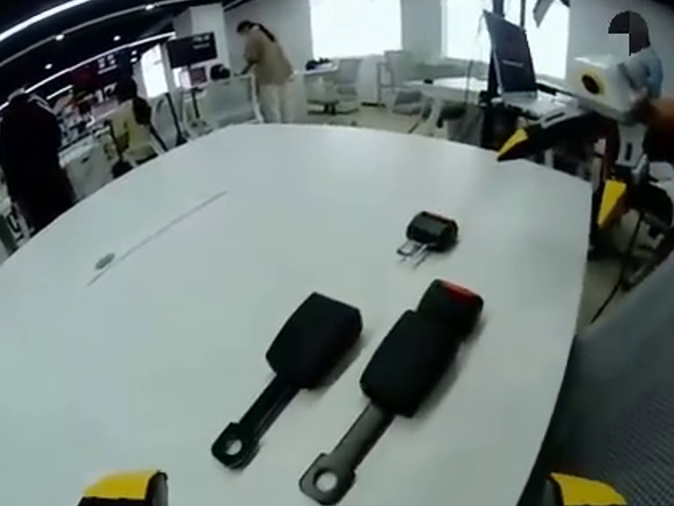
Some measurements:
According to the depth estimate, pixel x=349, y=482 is 0.18 meters from the camera.
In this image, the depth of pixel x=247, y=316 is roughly 0.32 meters.
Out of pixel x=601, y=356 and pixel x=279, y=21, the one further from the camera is pixel x=279, y=21.
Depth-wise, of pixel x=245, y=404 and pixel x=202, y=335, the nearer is pixel x=245, y=404.
